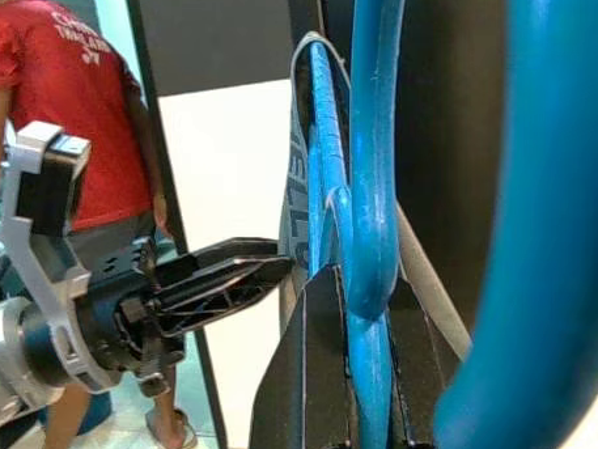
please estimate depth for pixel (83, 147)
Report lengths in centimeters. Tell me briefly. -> The camera is 26.7cm from pixel (83, 147).
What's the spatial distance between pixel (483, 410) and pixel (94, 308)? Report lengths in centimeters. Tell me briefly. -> I'd say 23.5cm.
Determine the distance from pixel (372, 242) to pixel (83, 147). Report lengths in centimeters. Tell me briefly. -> Looks like 23.2cm.
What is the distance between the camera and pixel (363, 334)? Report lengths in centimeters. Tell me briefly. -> It's about 7.4cm away.
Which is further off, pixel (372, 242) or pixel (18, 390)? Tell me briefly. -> My answer is pixel (18, 390).
